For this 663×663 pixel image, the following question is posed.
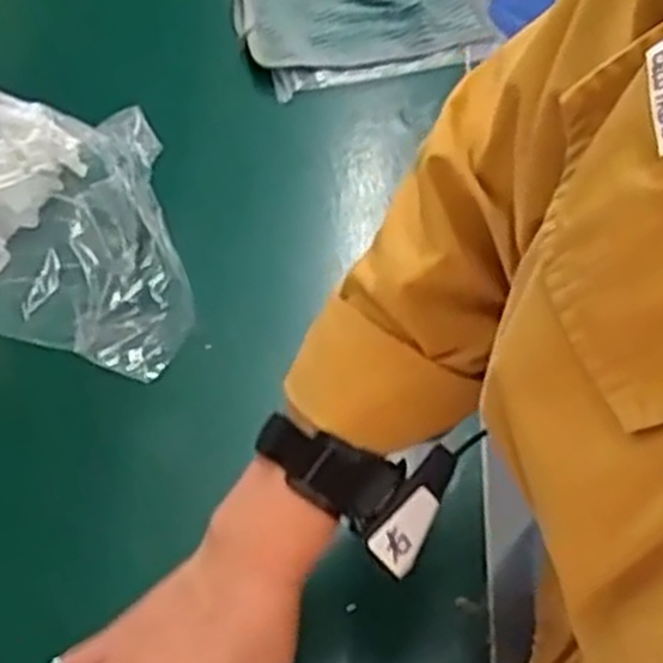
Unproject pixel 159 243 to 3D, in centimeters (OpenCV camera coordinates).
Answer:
(-12.6, -6.4, 70.6)

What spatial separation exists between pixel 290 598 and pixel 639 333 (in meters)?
0.253

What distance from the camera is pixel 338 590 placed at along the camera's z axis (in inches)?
22.42

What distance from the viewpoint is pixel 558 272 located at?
0.281m

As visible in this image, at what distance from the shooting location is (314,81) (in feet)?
2.729

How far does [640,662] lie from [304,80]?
652 millimetres

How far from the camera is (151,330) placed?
2.197ft

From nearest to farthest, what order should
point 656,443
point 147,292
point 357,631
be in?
point 656,443 → point 357,631 → point 147,292

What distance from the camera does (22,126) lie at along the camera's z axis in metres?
0.688

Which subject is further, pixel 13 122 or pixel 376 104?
pixel 376 104

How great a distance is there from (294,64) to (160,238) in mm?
226

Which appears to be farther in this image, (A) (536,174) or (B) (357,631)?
(B) (357,631)

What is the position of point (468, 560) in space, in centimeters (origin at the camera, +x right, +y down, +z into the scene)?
(8.3, 13.9, 57.3)

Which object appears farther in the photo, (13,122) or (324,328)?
(13,122)

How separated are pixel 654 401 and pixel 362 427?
0.208 metres

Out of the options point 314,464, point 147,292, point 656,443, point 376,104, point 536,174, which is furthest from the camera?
point 376,104

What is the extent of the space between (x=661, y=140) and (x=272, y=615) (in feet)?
0.967

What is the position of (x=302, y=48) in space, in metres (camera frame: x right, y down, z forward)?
(-0.026, -0.244, 0.843)

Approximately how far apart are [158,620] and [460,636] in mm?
190

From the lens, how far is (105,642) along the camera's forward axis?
464 millimetres

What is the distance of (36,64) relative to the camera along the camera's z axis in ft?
3.776

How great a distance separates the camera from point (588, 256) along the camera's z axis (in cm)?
27.0

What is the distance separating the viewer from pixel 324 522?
457 millimetres
